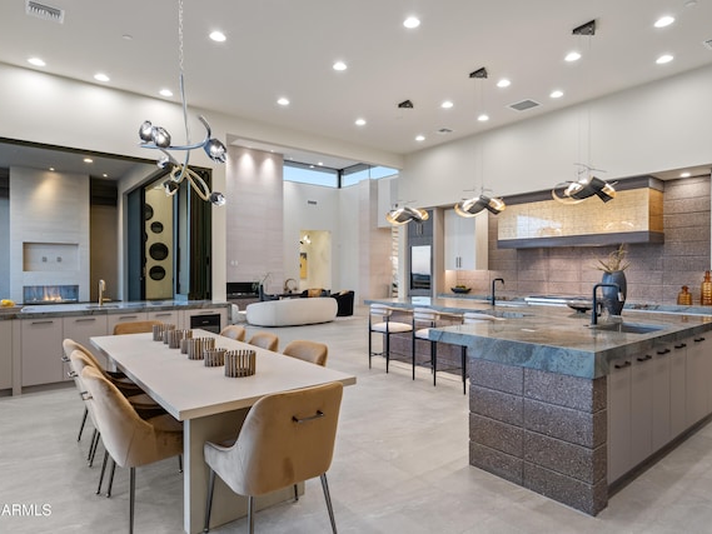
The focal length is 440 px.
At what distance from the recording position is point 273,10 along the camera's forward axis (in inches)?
162

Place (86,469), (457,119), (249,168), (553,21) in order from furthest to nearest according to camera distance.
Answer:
(249,168) → (457,119) → (553,21) → (86,469)

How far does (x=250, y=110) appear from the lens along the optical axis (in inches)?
266

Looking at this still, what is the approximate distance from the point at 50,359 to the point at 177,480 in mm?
2969

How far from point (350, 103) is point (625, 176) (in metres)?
3.97

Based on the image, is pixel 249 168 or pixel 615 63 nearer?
pixel 615 63

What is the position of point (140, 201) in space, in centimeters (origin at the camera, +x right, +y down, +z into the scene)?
(-421, -127, 859)

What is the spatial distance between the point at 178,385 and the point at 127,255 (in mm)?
8235

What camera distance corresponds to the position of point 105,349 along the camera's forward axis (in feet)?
10.4

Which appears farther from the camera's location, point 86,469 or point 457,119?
point 457,119

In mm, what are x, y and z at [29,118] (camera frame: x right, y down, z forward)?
(-3841, -1753, 5192)

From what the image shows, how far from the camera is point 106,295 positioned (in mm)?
9605

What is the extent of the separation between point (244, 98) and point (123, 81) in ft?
4.99

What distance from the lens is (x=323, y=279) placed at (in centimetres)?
1540

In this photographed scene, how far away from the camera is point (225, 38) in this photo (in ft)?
15.1

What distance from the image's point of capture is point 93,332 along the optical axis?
4.89m

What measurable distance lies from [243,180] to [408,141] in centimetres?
518

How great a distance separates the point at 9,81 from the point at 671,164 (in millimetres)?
8039

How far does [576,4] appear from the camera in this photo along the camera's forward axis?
3937 millimetres

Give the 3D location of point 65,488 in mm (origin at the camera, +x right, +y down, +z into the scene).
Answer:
(-1712, 1307, 2600)

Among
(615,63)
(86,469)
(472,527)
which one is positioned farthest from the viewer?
(615,63)

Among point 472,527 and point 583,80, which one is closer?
point 472,527

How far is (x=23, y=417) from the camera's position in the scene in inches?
153
